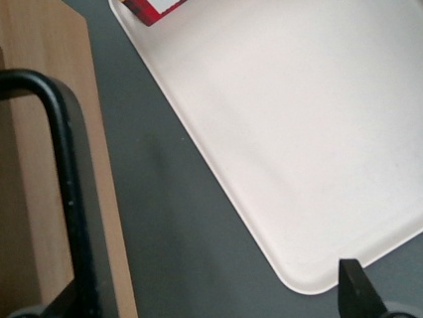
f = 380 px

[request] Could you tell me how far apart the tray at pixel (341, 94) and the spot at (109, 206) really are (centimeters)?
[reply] 24.6 centimeters
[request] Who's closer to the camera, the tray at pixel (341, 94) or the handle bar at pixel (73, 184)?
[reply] the handle bar
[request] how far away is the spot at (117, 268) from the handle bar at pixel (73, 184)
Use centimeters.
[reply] 12.2 centimeters
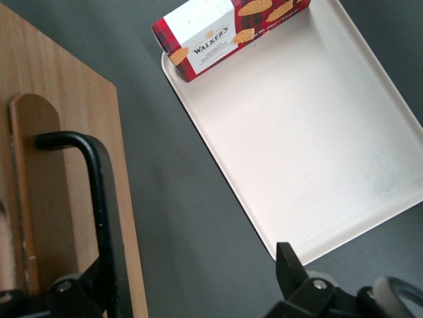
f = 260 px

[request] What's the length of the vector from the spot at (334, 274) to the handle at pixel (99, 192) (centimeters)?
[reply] 36.7 centimeters
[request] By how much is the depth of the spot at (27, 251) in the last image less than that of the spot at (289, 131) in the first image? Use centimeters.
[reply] 25.8 centimeters
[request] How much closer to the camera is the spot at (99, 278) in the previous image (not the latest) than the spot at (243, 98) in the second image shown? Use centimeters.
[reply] 25.8 centimeters
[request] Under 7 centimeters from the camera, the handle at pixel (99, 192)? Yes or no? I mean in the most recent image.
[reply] no
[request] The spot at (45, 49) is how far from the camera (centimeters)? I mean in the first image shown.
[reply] 20.4 centimeters
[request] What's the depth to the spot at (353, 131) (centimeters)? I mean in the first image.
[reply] 36.3 centimeters
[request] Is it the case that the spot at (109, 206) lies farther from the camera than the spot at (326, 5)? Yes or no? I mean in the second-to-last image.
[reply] no
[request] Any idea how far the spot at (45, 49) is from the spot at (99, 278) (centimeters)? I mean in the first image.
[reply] 13.5 centimeters
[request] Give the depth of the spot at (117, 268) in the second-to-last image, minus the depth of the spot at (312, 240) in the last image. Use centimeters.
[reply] -13.8 centimeters
